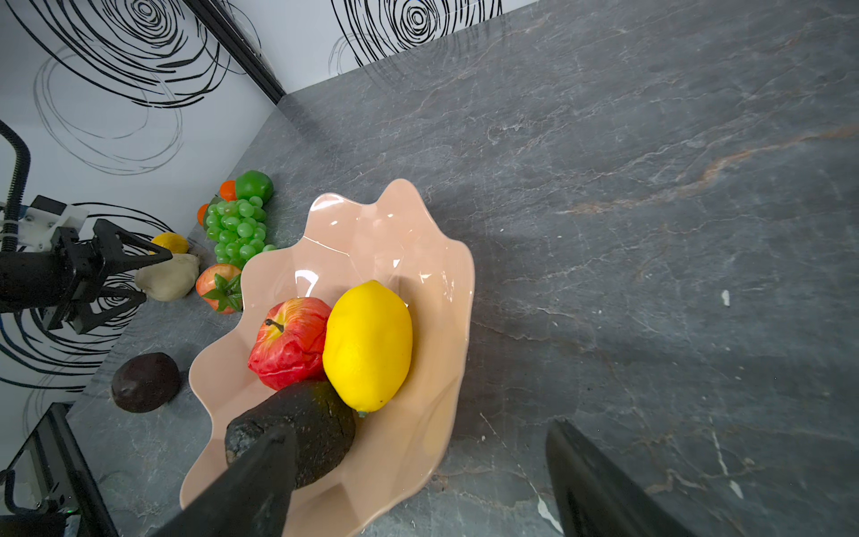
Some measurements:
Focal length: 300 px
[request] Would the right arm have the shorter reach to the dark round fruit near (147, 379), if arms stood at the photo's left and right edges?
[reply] no
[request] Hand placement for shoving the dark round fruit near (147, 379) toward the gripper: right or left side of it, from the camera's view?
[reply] left
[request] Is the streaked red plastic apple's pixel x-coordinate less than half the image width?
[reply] yes
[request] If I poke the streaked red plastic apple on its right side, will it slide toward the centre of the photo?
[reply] no
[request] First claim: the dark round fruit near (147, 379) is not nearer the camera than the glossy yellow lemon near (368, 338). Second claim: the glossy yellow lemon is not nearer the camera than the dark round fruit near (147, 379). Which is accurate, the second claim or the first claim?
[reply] the first claim
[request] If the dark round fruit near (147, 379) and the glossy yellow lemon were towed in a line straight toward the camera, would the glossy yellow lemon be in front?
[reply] yes
